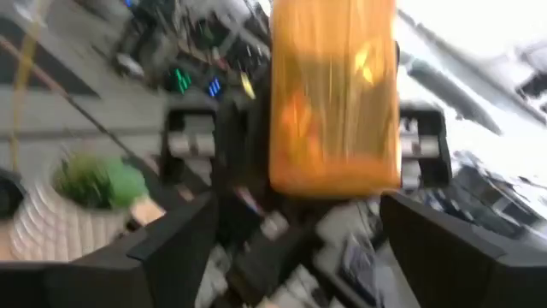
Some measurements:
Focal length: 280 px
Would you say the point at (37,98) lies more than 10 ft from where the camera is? No.
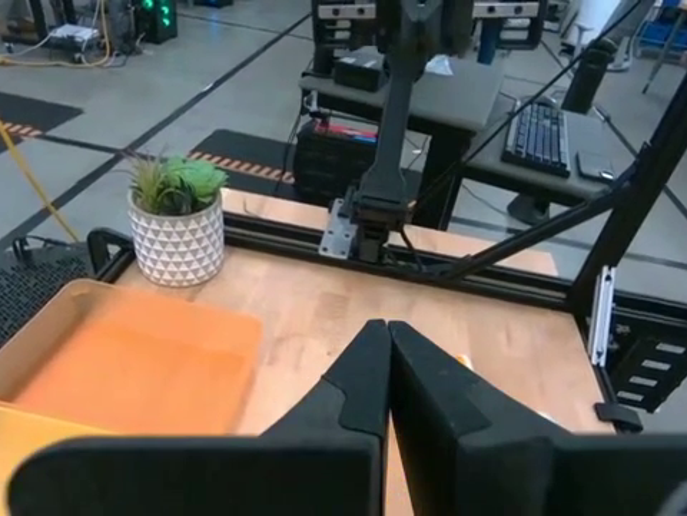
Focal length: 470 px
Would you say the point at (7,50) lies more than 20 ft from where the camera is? No.
